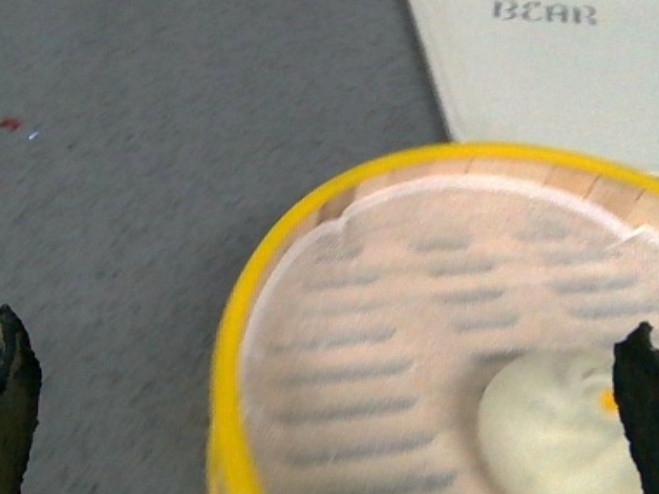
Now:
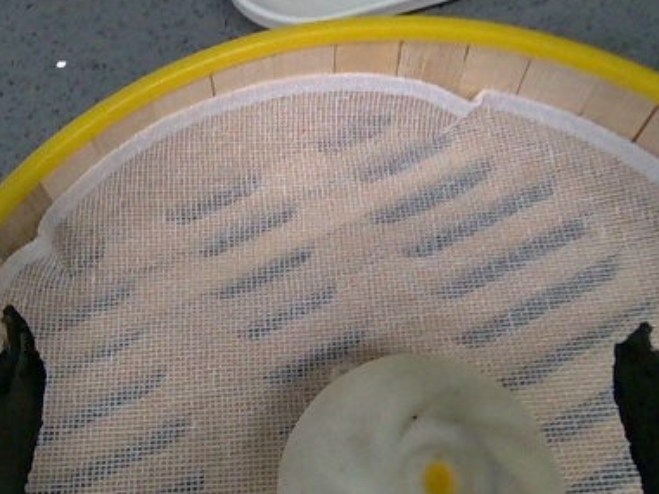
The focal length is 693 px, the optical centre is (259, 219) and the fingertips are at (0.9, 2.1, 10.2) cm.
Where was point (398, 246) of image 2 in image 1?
[564, 308]
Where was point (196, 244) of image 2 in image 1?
[425, 266]
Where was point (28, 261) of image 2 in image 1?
[329, 232]
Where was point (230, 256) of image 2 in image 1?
[448, 280]
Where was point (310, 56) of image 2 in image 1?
[534, 168]
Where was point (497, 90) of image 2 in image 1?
[653, 228]
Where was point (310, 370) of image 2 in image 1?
[497, 359]
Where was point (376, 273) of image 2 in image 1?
[547, 318]
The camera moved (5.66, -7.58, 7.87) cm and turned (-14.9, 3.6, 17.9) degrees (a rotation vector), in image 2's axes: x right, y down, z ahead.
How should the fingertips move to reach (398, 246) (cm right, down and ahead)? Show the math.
Match in image 1: (564, 308)
Lens distortion: small
With the camera's turn undone = (564, 308) rotated by (14.9, -3.6, -17.9) degrees = (503, 39)
Shift in y = 39 - 246 = -207 px
Pixels from centre = 39 - 219 = -180 px
Depth = (focal length * move down - pixels from centre * move ahead) / shift = (693 * (-7.58) - (-180) * 7.87) / (-207) = (-5252.94 - (-1416.6)) / (-207) = -3836.34 / (-207) = 18.5 cm
Right of the camera = (x - centre x) * depth / focal length = (398 - 259) * 18.5 / 693 = 3.7 cm
Down from the camera = (y - centre y) * depth / focal length = (246 - 219) * 18.5 / 693 = 0.7 cm
From the fingertips = (right, down, depth) - fingertips = (3.7, 0.7, 18.5) - (0.9, 2.1, 10.2) = (2.8, -1.4, 8.3) cm
Is that point where the fingertips would close? no
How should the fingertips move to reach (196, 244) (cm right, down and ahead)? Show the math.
Match in image 1: (425, 266)
Lens distortion: small
With the camera's turn undone = (425, 266) rotated by (14.9, -3.6, -17.9) degrees = (362, 40)
Shift in y = 40 - 244 = -204 px
Pixels from centre = 40 - 219 = -179 px
Depth = (focal length * move down - pixels from centre * move ahead) / shift = (693 * (-7.58) - (-179) * 7.87) / (-204) = (-5252.94 - (-1408.73)) / (-204) = -3844.21 / (-204) = 18.8 cm
Right of the camera = (x - centre x) * depth / focal length = (196 - 259) * 18.8 / 693 = -1.7 cm
Down from the camera = (y - centre y) * depth / focal length = (244 - 219) * 18.8 / 693 = 0.7 cm
From the fingertips = (right, down, depth) - fingertips = (-1.7, 0.7, 18.8) - (0.9, 2.1, 10.2) = (-2.6, -1.4, 8.6) cm
Is that point where the fingertips would close? no
